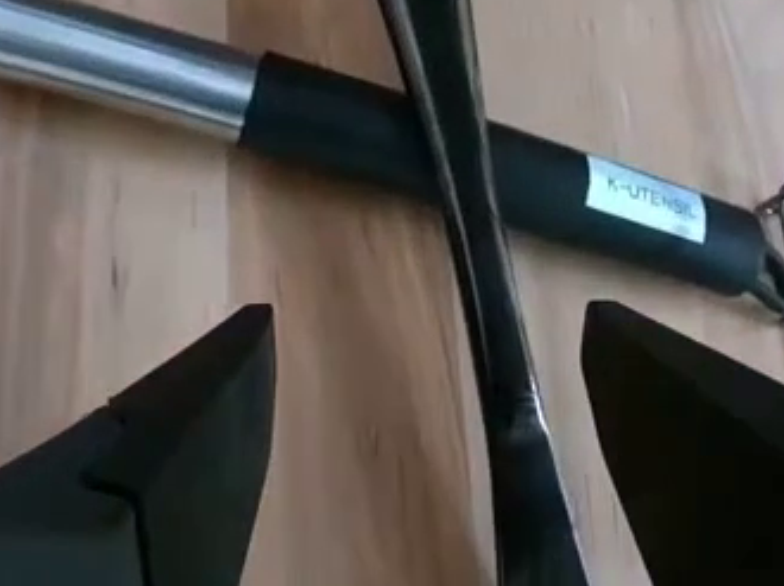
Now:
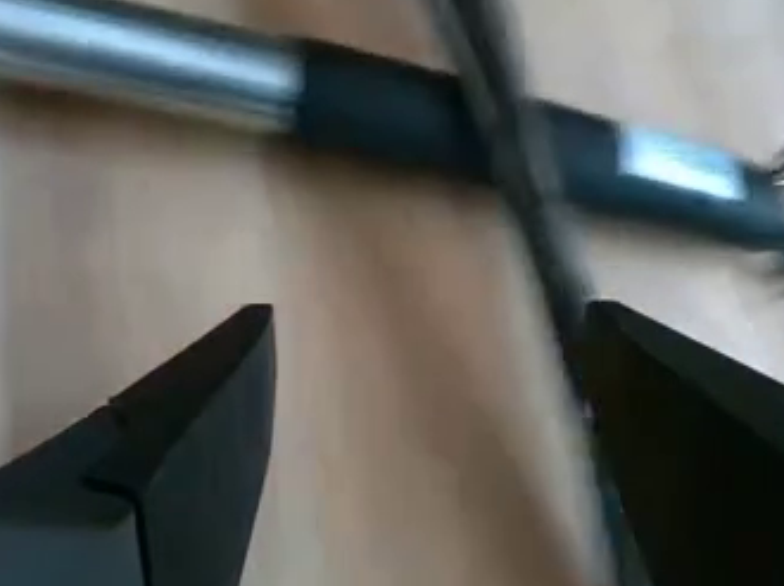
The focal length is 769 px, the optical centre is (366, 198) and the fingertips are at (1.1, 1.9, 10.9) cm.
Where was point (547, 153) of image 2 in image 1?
[490, 180]
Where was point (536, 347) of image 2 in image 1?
[470, 370]
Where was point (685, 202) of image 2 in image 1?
[643, 239]
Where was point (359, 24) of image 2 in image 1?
[340, 43]
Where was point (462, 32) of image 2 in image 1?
[418, 56]
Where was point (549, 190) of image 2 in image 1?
[497, 218]
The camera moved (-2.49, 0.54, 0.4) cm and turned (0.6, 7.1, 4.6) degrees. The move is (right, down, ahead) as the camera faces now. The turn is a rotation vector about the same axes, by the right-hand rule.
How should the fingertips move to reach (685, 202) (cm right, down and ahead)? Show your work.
In image 1: (643, 239)
Lens distortion: small
Without the rotation = (643, 239) rotated by (-0.6, -7.1, -4.6) degrees = (542, 228)
Disparity in x = 542 - 685 = -143 px
Pixels from centre = 542 - 366 = 176 px
Depth = (focal length · move right - pixels from centre · move ahead) / disparity = (769 · (-2.49) - 176 · 0.4) / (-143) = (-1914.81 - 70.4) / (-143) = -1985.21 / (-143) = 13.9 cm
Right of the camera = (x - centre x) · depth / focal length = (685 - 366) · 13.9 / 769 = 5.8 cm
Down from the camera = (y - centre y) · depth / focal length = (202 - 198) · 13.9 / 769 = 0.1 cm
From the fingertips = (right, down, depth) - fingertips = (5.8, 0.1, 13.9) - (1.1, 1.9, 10.9) = (4.7, -1.8, 3.0) cm
Would the fingertips close on that exact spot? no
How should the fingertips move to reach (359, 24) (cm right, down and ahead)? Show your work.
In image 1: (340, 43)
Lens distortion: small
Without the rotation = (340, 43) rotated by (-0.6, -7.1, -4.6) degrees = (232, 56)
Disparity in x = 232 - 359 = -127 px
Pixels from centre = 232 - 366 = -134 px
Depth = (focal length · move right - pixels from centre · move ahead) / disparity = (769 · (-2.49) - (-134) · 0.4) / (-127) = (-1914.81 - (-53.6)) / (-127) = -1861.21 / (-127) = 14.7 cm
Right of the camera = (x - centre x) · depth / focal length = (359 - 366) · 14.7 / 769 = -0.1 cm
Down from the camera = (y - centre y) · depth / focal length = (24 - 198) · 14.7 / 769 = -3.3 cm
From the fingertips = (right, down, depth) - fingertips = (-0.1, -3.3, 14.7) - (1.1, 1.9, 10.9) = (-1.2, -5.2, 3.8) cm
Would the fingertips close on that exact spot? no
